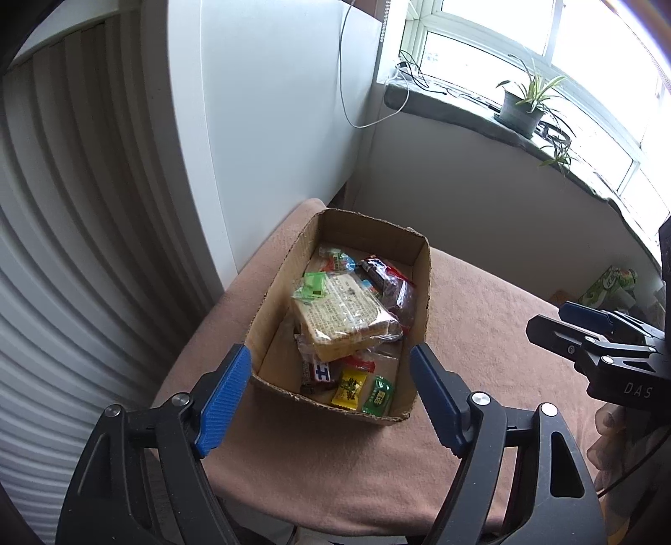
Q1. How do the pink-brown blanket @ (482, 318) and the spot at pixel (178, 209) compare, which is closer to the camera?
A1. The spot at pixel (178, 209), it seems.

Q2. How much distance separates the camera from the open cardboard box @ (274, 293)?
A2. Roughly 285 mm from the viewpoint.

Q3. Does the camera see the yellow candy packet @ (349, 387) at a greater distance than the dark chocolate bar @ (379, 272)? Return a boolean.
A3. False

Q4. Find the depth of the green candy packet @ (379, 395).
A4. 257 mm, roughly.

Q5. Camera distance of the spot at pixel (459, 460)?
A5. Its depth is about 221 mm.

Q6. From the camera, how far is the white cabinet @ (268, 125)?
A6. About 285 mm.

